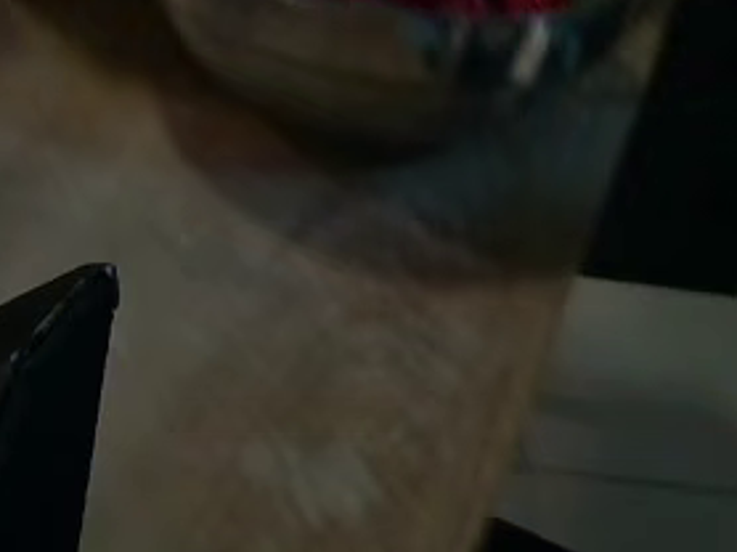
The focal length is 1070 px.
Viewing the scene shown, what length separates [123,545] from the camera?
0.241 meters

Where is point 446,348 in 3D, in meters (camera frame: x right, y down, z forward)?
(0.022, 0.020, 0.299)

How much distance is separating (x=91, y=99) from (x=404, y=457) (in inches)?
6.45

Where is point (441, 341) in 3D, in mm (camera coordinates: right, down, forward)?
(20, 18, 300)

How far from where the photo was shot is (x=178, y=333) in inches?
11.26

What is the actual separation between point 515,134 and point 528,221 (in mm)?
42

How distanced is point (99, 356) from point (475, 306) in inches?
8.57

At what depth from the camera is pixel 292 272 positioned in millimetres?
309

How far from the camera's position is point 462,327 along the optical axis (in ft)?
0.999

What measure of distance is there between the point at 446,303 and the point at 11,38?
182mm

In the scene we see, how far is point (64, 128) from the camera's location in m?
0.335

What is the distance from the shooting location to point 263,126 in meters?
0.351

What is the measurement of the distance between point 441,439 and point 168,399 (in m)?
0.070

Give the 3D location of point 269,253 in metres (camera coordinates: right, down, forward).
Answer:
(-0.029, -0.007, 0.312)

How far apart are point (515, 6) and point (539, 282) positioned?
0.345 feet

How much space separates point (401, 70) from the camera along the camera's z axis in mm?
288

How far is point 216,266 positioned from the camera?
0.999 ft

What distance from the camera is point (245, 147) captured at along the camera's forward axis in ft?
1.122
